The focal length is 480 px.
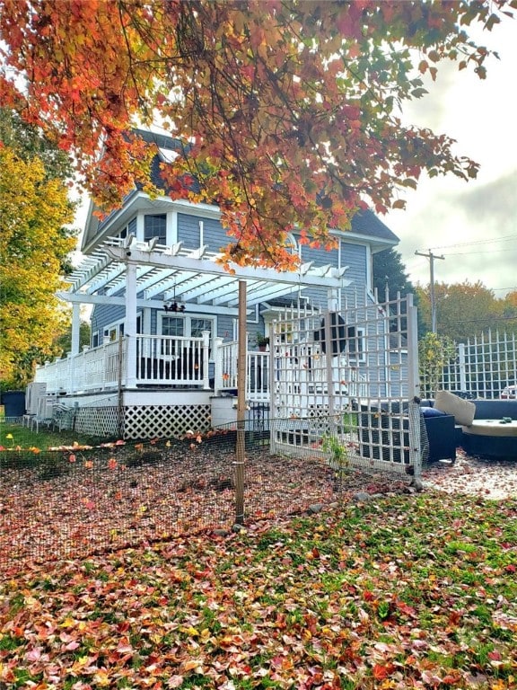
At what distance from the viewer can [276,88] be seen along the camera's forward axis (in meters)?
3.84

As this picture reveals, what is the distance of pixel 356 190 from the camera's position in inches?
160

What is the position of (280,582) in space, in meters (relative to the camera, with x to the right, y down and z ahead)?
(0.14, 1.56, 3.15)

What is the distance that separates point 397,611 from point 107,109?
15.6 feet

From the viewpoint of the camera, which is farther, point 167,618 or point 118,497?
point 118,497

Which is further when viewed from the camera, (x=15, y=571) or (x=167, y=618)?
(x=15, y=571)

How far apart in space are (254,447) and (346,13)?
6.60 meters

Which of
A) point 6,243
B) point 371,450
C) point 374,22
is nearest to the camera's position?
point 374,22

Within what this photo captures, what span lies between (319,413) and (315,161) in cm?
475

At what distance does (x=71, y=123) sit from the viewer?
511 centimetres

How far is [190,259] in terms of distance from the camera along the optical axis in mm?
10211

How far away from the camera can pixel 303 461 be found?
7.11 meters

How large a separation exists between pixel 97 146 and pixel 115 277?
7743 mm

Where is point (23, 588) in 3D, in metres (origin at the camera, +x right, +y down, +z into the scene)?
(-1.56, 1.62, 3.18)

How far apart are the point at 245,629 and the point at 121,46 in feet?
15.4

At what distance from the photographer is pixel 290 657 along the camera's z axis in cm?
229

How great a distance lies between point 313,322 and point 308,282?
3.87m

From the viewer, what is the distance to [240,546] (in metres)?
3.86

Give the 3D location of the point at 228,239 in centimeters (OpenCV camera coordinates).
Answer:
(-94, -329, 1493)

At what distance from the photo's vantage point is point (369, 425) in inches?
250

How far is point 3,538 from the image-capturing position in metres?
4.21

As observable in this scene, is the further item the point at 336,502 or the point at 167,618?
the point at 336,502

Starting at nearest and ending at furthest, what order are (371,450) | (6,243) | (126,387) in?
(371,450)
(126,387)
(6,243)
